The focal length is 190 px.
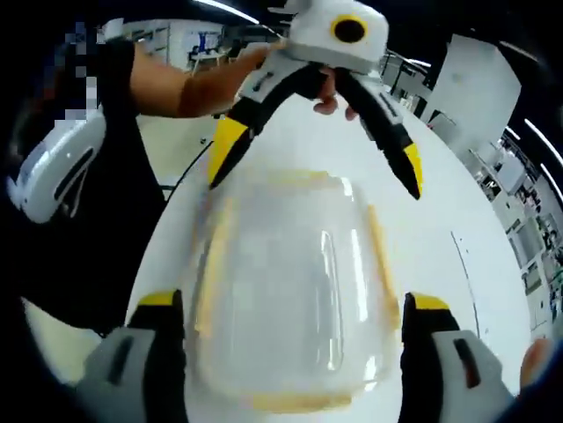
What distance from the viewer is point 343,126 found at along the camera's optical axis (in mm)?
346

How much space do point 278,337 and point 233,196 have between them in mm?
176

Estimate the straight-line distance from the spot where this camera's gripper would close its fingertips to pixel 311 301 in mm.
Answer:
59

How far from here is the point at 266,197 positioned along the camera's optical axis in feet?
0.781

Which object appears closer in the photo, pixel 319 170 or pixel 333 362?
pixel 333 362

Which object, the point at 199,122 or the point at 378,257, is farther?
the point at 199,122

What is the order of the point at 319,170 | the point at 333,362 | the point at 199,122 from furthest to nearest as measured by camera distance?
the point at 199,122
the point at 319,170
the point at 333,362

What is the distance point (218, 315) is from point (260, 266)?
70 mm

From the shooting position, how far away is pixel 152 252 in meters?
0.183

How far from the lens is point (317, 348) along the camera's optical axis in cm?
14.8

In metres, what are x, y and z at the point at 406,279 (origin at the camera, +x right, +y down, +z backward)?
(0.146, 0.082, -0.191)

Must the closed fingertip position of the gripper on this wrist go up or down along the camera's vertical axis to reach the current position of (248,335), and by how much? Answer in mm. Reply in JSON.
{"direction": "down", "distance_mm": 63}

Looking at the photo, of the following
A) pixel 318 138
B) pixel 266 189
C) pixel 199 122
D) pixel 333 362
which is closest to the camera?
pixel 333 362

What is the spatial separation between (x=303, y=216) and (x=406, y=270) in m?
0.153

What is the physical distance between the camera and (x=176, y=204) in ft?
0.729

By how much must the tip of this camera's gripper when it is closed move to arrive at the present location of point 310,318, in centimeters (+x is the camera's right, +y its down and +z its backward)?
(0.8, 4.9, -3.8)

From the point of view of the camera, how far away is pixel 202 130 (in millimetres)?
1469

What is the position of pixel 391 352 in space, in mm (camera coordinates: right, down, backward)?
(114, 156, -143)

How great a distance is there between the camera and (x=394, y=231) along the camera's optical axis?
22.5 cm

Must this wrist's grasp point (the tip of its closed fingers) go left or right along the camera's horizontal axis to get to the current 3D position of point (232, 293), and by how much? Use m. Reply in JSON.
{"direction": "left", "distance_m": 0.072}

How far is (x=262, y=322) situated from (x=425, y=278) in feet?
0.696

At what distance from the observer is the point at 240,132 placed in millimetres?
95

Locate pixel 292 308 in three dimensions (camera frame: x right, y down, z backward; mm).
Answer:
(1, 95, -170)

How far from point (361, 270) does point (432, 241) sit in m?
0.140

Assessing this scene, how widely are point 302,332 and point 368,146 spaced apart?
32.3 centimetres

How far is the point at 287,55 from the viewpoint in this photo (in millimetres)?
83

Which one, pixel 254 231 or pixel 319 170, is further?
pixel 319 170
